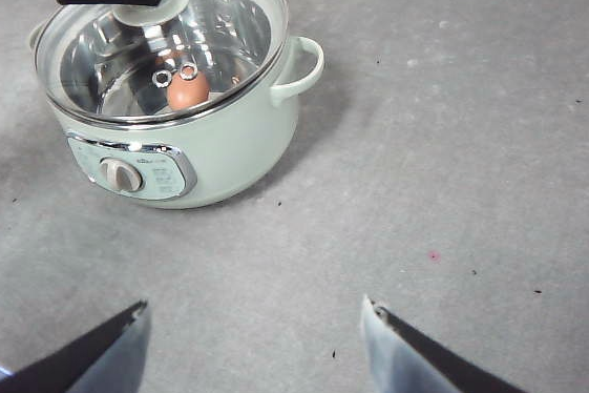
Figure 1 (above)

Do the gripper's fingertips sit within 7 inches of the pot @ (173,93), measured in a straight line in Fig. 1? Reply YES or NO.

NO.

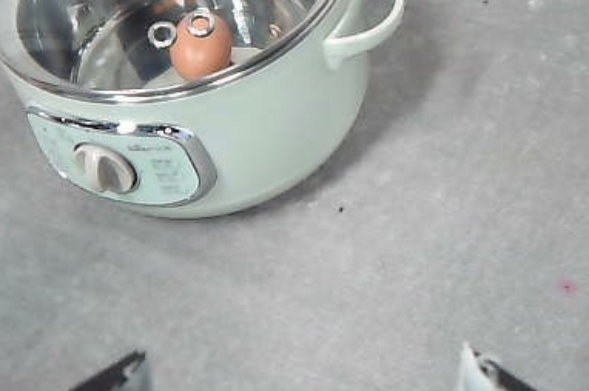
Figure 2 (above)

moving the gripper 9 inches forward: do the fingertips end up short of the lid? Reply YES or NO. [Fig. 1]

YES.

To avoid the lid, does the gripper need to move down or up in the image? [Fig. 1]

down

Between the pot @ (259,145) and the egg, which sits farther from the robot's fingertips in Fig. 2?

egg

